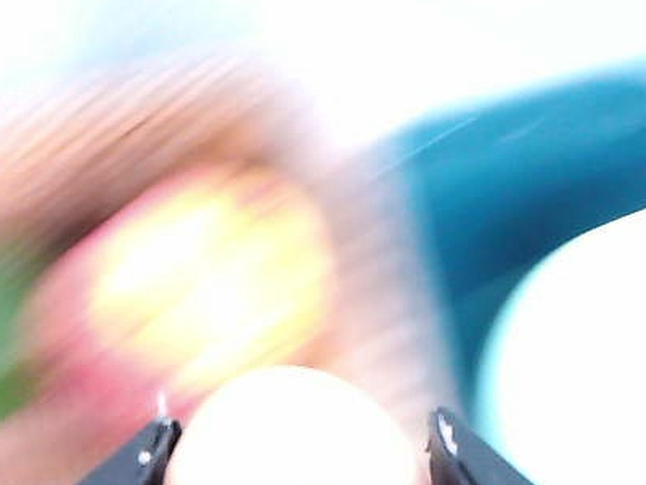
Report the point-to-point distance between the spot at pixel (548, 341) and the spot at pixel (100, 40). In mm, please. Roughly is fine. Answer in a sentence. From the spot at pixel (548, 341) to the spot at pixel (100, 40) it is 211 millimetres.
Which is the closer of the two, the spot at pixel (130, 264) or the spot at pixel (262, 474)? Answer in a sentence. Of the spot at pixel (130, 264) and the spot at pixel (262, 474), the camera is closer to the spot at pixel (262, 474).
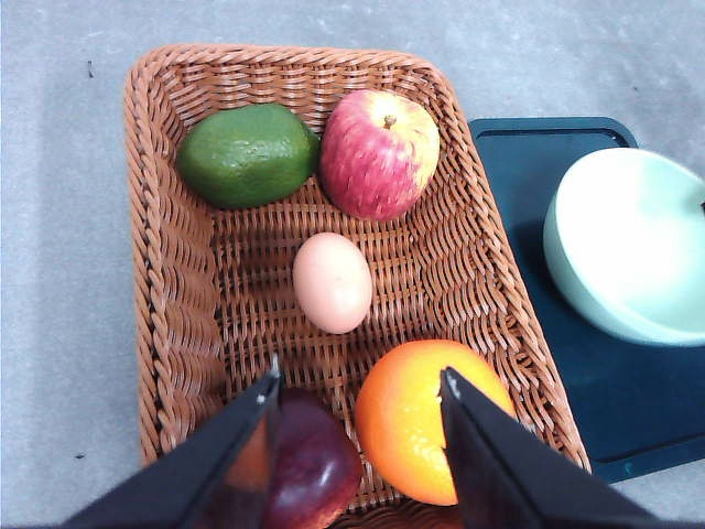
Report the point-to-point distance between the green fruit seen at (248, 155) and the dark red fruit seen at (313, 468). In mm, please. Roughly is fine. Answer in a sentence. From the green fruit seen at (248, 155) to the dark red fruit seen at (313, 468) it is 163 millimetres.
Which is the closer of the two, the spot at pixel (652, 144) or the spot at pixel (292, 395)? Answer in a sentence. Of the spot at pixel (652, 144) and the spot at pixel (292, 395), the camera is closer to the spot at pixel (292, 395).
